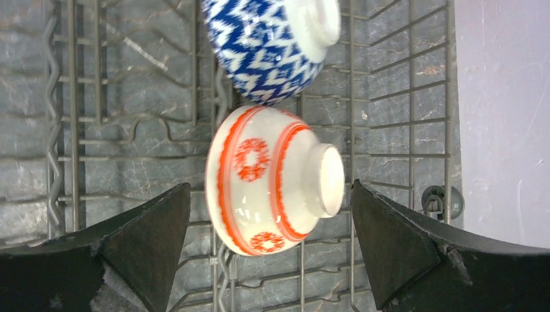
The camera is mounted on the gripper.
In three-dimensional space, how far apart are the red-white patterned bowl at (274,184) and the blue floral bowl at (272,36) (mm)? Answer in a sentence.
It comes to 89 mm.
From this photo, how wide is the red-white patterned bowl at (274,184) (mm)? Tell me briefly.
The red-white patterned bowl at (274,184): about 93 mm.
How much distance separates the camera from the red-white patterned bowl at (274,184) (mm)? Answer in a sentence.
The depth is 166 mm.
